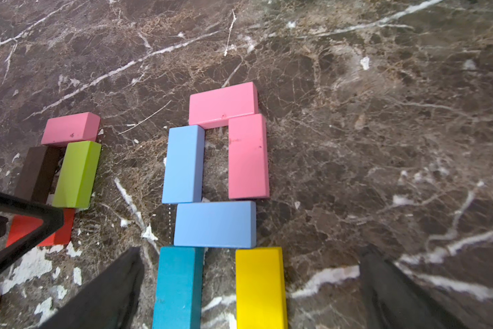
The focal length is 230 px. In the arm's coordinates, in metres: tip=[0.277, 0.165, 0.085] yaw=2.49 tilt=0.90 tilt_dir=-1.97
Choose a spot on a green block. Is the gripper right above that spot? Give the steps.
Green block: pixel (75, 183)
Where the gripper would land: (278, 251)
Gap right in the image: about -0.193 m
Gap up in the image: about 0.050 m
Image right, in the arm's axes = (cos(yaw), sin(yaw)) = (cos(2.49), sin(2.49)) = (-0.795, 0.606)
Image up, in the arm's axes = (-sin(yaw), cos(yaw)) = (-0.606, -0.795)
Move = gap right * image right + gap up * image up = -0.193 * (-0.795, 0.606) + 0.050 * (-0.606, -0.795) = (0.123, -0.157) m
New position = tip + move = (0.277, 0.165) + (0.123, -0.157) = (0.400, 0.008) m
Distance to move = sqrt(0.123^2 + (-0.157)^2) = 0.199 m
Lined up (within 0.02 m)? 0.199 >= 0.02, so no
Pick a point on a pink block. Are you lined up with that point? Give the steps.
Pink block: pixel (217, 106)
Where the gripper would land: (278, 251)
Gap right in the image: about -0.049 m
Gap up in the image: about 0.105 m
Image right, in the arm's axes = (cos(yaw), sin(yaw)) = (cos(2.49), sin(2.49)) = (-0.795, 0.606)
Image up, in the arm's axes = (-sin(yaw), cos(yaw)) = (-0.606, -0.795)
Move = gap right * image right + gap up * image up = -0.049 * (-0.795, 0.606) + 0.105 * (-0.606, -0.795) = (-0.025, -0.113) m
New position = tip + move = (0.277, 0.165) + (-0.025, -0.113) = (0.252, 0.052) m
Distance to move = sqrt((-0.025)^2 + (-0.113)^2) = 0.116 m
Lined up (within 0.02 m)? 0.116 >= 0.02, so no
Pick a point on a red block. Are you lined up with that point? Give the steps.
Red block: pixel (24, 223)
Where the gripper would land: (278, 251)
Gap right in the image: about -0.246 m
Gap up in the image: about 0.015 m
Image right, in the arm's axes = (cos(yaw), sin(yaw)) = (cos(2.49), sin(2.49)) = (-0.795, 0.606)
Image up, in the arm's axes = (-sin(yaw), cos(yaw)) = (-0.606, -0.795)
Move = gap right * image right + gap up * image up = -0.246 * (-0.795, 0.606) + 0.015 * (-0.606, -0.795) = (0.186, -0.161) m
New position = tip + move = (0.277, 0.165) + (0.186, -0.161) = (0.463, 0.004) m
Distance to move = sqrt(0.186^2 + (-0.161)^2) = 0.246 m
Lined up (within 0.02 m)? 0.246 >= 0.02, so no
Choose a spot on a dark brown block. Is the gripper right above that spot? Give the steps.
Dark brown block: pixel (41, 160)
Where the gripper would land: (278, 251)
Gap right in the image: about -0.249 m
Gap up in the image: about 0.074 m
Image right, in the arm's axes = (cos(yaw), sin(yaw)) = (cos(2.49), sin(2.49)) = (-0.795, 0.606)
Image up, in the arm's axes = (-sin(yaw), cos(yaw)) = (-0.606, -0.795)
Move = gap right * image right + gap up * image up = -0.249 * (-0.795, 0.606) + 0.074 * (-0.606, -0.795) = (0.153, -0.210) m
New position = tip + move = (0.277, 0.165) + (0.153, -0.210) = (0.430, -0.045) m
Distance to move = sqrt(0.153^2 + (-0.210)^2) = 0.260 m
Lined up (within 0.02 m)? 0.260 >= 0.02, so no
